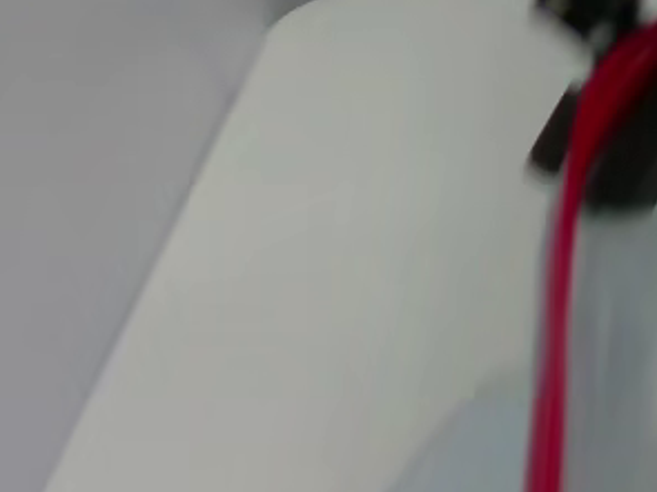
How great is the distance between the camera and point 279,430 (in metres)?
0.42

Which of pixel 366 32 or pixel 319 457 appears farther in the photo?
pixel 366 32

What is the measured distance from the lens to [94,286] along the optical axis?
0.49m

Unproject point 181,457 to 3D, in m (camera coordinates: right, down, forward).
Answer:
(-0.047, 0.068, 0.433)

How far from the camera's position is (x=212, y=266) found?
0.52 meters

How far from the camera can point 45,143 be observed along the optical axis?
0.47 m

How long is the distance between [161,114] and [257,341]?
0.13 metres

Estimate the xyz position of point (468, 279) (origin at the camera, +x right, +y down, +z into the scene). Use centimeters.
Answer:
(4.5, 1.1, 44.5)

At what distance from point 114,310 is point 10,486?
91 millimetres

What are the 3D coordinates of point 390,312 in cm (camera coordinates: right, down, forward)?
(2.0, 2.2, 44.9)

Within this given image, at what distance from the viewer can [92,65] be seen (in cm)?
50.6

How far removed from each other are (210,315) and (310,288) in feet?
0.13

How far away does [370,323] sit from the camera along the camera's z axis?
0.45 m

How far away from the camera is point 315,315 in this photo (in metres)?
0.47

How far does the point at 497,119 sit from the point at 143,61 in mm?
142

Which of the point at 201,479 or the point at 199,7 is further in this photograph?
the point at 199,7

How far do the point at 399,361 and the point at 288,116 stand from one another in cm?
18.7

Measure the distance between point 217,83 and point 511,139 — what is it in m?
0.15

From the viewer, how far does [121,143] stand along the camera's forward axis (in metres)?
0.52

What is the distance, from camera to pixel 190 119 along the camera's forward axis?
0.57 meters
